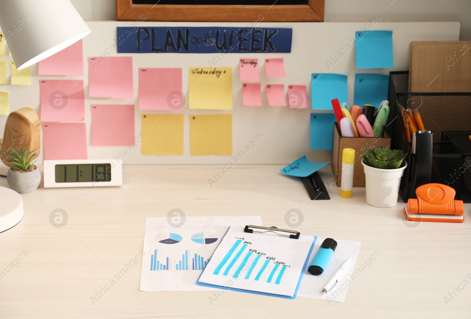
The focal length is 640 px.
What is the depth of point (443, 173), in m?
1.068
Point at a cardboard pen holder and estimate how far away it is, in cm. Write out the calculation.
Position in the image: (358, 153)
Edge pixels: (333, 174), (385, 131)
Span in pixels = sqrt((385 - 333)^2 + (174 - 131)^2) = 67 px
True span ≈ 11.8 cm
Distance = focal length * true span / span in pixels = 640 * 11.8 / 67 = 112.7 cm
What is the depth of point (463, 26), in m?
1.194
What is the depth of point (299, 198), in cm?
108.6
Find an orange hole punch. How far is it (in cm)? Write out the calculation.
Position in the image: (434, 205)
Edge pixels: (405, 204), (463, 205)
Span in pixels = sqrt((463 - 405)^2 + (205 - 204)^2) = 58 px
True span ≈ 9.1 cm
Distance = focal length * true span / span in pixels = 640 * 9.1 / 58 = 100.4 cm
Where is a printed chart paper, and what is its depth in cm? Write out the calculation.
Position in the image: (182, 249)
Edge pixels: (141, 277), (258, 216)
Span in pixels = sqrt((258 - 141)^2 + (277 - 216)^2) = 132 px
True span ≈ 19.0 cm
Distance = focal length * true span / span in pixels = 640 * 19.0 / 132 = 92.1 cm
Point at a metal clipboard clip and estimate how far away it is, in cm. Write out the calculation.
Position in the image: (273, 230)
Edge pixels: (245, 227), (300, 234)
Span in pixels = sqrt((300 - 245)^2 + (234 - 227)^2) = 55 px
True span ≈ 8.4 cm
Distance = focal length * true span / span in pixels = 640 * 8.4 / 55 = 97.7 cm
